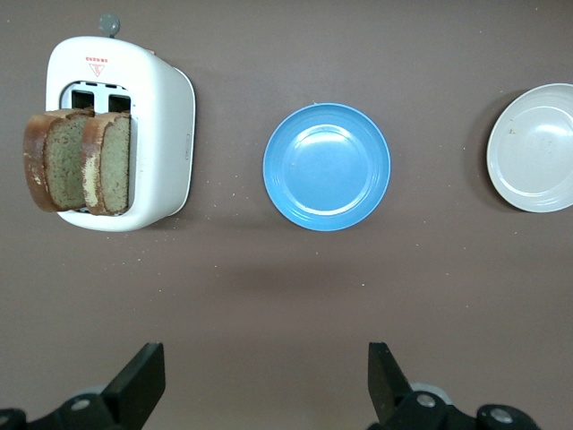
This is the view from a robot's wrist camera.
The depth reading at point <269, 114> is 0.546m.
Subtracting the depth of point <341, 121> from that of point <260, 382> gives 0.100m.
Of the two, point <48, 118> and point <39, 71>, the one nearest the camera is point <48, 118>.
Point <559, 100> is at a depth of 0.532m.
